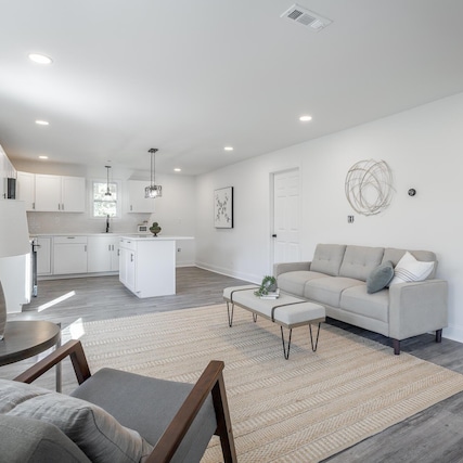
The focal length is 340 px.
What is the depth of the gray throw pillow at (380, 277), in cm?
327.7
